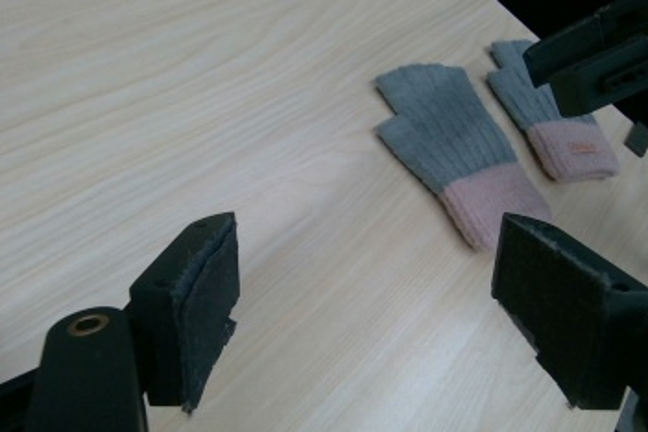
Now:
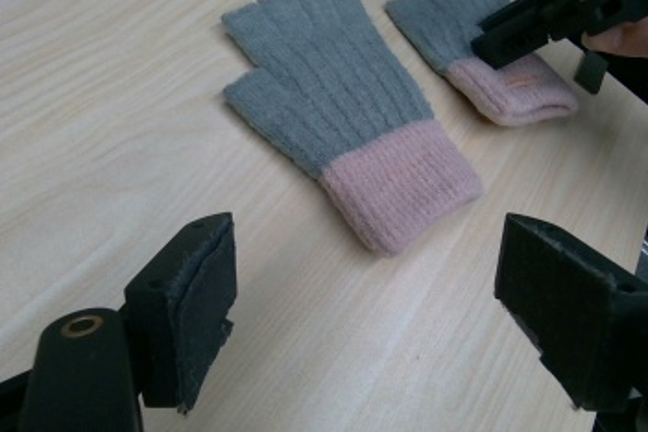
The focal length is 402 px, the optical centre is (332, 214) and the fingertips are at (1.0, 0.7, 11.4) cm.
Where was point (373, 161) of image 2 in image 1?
[478, 186]
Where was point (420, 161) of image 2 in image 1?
[508, 190]
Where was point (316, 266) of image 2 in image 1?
[433, 253]
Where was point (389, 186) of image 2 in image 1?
[488, 204]
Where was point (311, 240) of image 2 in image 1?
[430, 235]
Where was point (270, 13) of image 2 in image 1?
[407, 77]
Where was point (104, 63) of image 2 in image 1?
[302, 101]
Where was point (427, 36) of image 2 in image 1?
[516, 101]
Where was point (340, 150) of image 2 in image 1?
[455, 176]
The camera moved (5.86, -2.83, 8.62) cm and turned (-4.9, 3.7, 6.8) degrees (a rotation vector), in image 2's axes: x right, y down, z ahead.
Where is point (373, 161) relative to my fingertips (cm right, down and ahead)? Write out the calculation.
Same point in image 1: (478, 186)
Lens distortion: small
With the camera's turn undone = (478, 186) rotated by (4.9, -3.7, -6.8) degrees = (444, 137)
Disparity in x = 444 - 373 = 71 px
Pixels from centre = 444 - 332 = 112 px
Depth = (focal length * move right - pixels from centre * move ahead) / disparity = (402 * 5.86 - 112 * 8.62) / 71 = (2355.72 - 965.44) / 71 = 1390.28 / 71 = 19.6 cm
Right of the camera = (x - centre x) * depth / focal length = (373 - 332) * 19.6 / 402 = 2.0 cm
Down from the camera = (y - centre y) * depth / focal length = (161 - 214) * 19.6 / 402 = -2.6 cm
From the fingertips = (right, down, depth) - fingertips = (2.0, -2.6, 19.6) - (1.0, 0.7, 11.4) = (1.0, -3.3, 8.2) cm
Between the fingers? no
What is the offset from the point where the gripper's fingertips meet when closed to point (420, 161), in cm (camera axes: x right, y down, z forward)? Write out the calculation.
Same point in image 1: (508, 190)
Lens distortion: small
With the camera's turn undone = (508, 190) rotated by (4.9, -3.7, -6.8) degrees = (474, 137)
Disparity in x = 474 - 420 = 54 px
Pixels from centre = 474 - 332 = 142 px
Depth = (focal length * move right - pixels from centre * move ahead) / disparity = (402 * 5.86 - 142 * 8.62) / 54 = (2355.72 - 1224.04) / 54 = 1131.68 / 54 = 21.0 cm
Right of the camera = (x - centre x) * depth / focal length = (420 - 332) * 21.0 / 402 = 4.6 cm
Down from the camera = (y - centre y) * depth / focal length = (161 - 214) * 21.0 / 402 = -2.8 cm
From the fingertips = (right, down, depth) - fingertips = (4.6, -2.8, 21.0) - (1.0, 0.7, 11.4) = (3.6, -3.5, 9.6) cm
Between the fingers? no
